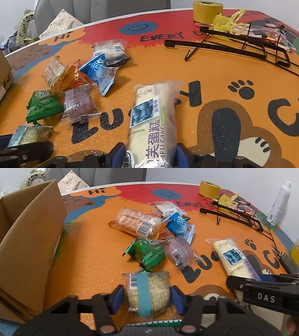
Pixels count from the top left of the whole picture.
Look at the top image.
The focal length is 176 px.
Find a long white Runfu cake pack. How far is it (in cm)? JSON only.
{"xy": [152, 124], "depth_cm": 14.3}
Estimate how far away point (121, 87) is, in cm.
24.4
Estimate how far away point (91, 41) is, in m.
0.372
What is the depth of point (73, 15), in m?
0.885
